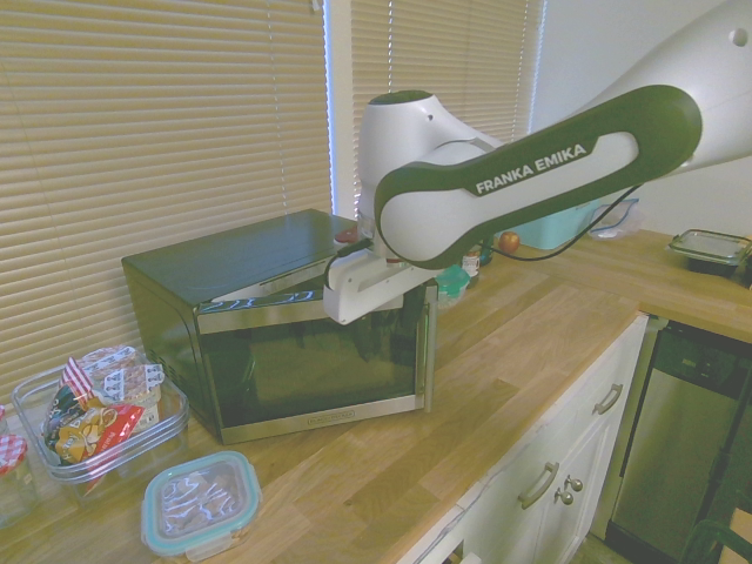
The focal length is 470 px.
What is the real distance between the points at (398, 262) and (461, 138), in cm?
17.2
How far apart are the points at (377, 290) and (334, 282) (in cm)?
6.6
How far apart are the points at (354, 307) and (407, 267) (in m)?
0.092
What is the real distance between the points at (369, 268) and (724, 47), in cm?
37.3
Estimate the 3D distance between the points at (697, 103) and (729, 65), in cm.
2.8
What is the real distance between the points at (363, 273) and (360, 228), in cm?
5.5
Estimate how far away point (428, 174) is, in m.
0.398
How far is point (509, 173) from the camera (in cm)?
36.1
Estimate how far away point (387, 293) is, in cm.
60.9
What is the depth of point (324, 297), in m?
0.578
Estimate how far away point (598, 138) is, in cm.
32.8
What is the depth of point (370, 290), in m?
0.584
